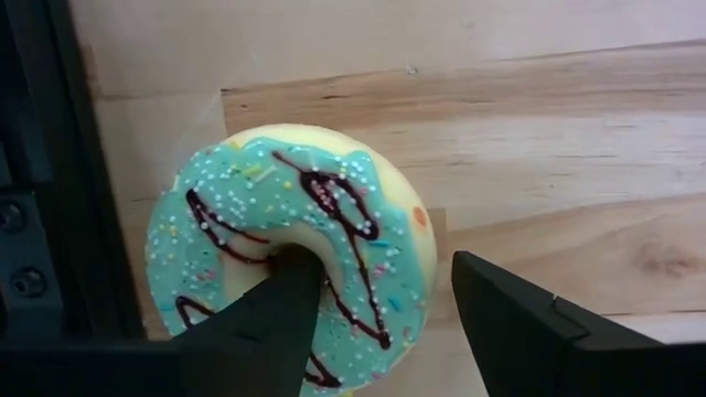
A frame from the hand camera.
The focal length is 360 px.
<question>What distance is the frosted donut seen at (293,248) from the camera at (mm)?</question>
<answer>89</answer>
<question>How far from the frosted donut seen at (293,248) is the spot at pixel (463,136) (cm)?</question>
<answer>6.0</answer>
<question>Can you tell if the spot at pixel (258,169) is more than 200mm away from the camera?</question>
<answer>No.</answer>
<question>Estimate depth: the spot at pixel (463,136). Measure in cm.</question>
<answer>10.7</answer>
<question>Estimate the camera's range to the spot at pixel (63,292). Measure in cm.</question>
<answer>10.4</answer>
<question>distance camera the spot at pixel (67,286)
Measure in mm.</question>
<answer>106</answer>
